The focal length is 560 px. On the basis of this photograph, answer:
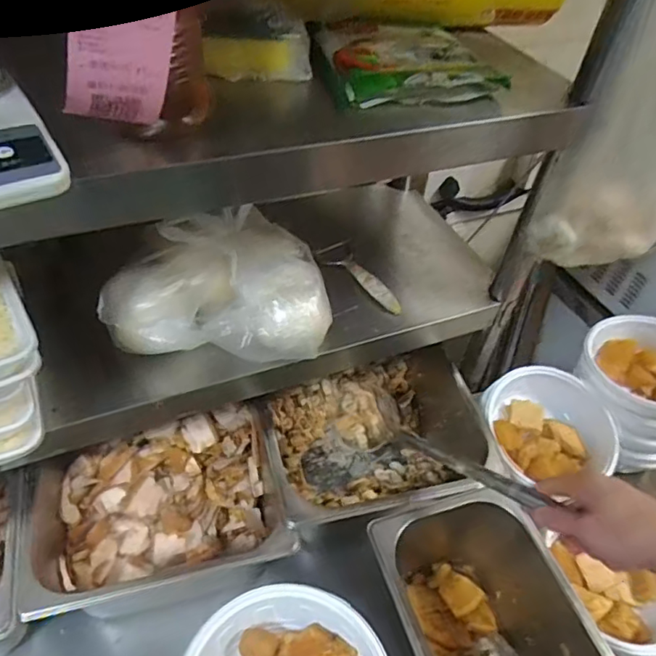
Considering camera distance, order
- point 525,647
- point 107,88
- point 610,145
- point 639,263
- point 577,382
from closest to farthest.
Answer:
point 107,88 < point 610,145 < point 525,647 < point 577,382 < point 639,263

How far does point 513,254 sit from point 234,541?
472 millimetres

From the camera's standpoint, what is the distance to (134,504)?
25.15 inches

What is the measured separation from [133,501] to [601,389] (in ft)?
2.009

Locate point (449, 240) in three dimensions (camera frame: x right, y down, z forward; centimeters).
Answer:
(17.2, -12.4, 79.5)

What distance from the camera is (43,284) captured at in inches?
23.98

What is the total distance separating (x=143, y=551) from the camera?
0.640m

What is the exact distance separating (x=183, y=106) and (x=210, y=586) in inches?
21.27

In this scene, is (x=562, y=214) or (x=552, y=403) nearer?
(x=562, y=214)

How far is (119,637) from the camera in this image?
0.645 meters

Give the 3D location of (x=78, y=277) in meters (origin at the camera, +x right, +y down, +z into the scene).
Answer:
(-0.280, -0.057, 0.630)

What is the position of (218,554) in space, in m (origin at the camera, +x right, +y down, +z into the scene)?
(-0.123, 0.256, 0.633)

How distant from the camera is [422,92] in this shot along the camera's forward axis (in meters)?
0.487

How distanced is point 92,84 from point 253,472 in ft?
1.576

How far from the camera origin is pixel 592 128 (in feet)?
1.723

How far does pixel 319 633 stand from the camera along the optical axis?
0.501 meters

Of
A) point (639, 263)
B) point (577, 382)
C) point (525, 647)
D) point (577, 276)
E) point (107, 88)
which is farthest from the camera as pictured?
point (577, 276)

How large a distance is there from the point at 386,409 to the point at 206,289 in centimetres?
26.4

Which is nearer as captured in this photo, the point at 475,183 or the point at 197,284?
the point at 197,284

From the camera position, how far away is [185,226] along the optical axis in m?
0.575

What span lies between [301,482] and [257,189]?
1.335 feet

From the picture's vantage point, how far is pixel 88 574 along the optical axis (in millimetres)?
597
